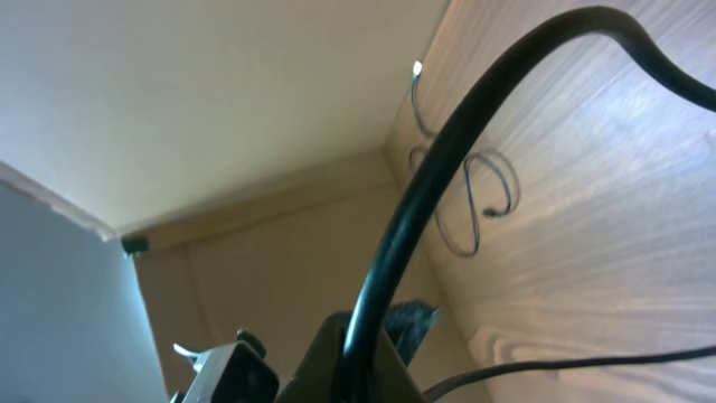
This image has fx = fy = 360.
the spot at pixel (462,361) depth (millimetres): 940
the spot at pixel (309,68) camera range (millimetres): 642
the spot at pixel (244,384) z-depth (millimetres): 204
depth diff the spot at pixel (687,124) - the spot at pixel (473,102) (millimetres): 267
